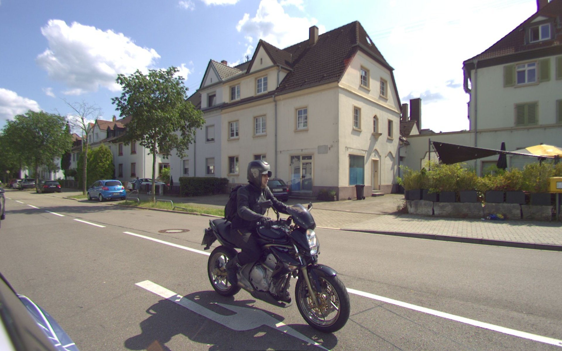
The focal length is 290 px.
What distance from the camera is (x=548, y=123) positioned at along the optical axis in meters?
20.8

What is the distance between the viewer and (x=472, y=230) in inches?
317

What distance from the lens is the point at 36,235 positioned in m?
7.88

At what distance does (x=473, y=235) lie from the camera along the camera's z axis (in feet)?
24.8

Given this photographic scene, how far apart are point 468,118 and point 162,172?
110ft

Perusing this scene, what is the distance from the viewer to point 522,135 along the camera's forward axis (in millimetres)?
21705

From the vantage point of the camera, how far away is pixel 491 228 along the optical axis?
27.8 feet

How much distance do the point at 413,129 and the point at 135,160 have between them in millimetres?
33927

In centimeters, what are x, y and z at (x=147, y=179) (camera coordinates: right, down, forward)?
(-1420, 57, 3204)

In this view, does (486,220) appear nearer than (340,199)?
Yes

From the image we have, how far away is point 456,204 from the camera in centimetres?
1078

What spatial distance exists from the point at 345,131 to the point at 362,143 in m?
2.36

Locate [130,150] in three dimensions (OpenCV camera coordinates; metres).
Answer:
(-19.96, -3.23, 39.90)

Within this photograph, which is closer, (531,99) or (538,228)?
(538,228)

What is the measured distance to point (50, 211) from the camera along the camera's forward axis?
13.9 metres

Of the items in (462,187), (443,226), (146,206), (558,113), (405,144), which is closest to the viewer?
(443,226)

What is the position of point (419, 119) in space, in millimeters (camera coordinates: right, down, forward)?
(17349, -6496, 35461)

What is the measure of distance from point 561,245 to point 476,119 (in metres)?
20.6

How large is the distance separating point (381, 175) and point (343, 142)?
245 inches

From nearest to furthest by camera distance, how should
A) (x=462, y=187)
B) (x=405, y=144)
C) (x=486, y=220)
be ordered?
1. (x=486, y=220)
2. (x=462, y=187)
3. (x=405, y=144)

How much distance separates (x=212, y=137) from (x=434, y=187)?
2035 centimetres

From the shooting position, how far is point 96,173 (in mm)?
35149

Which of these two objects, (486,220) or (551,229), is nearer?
(551,229)
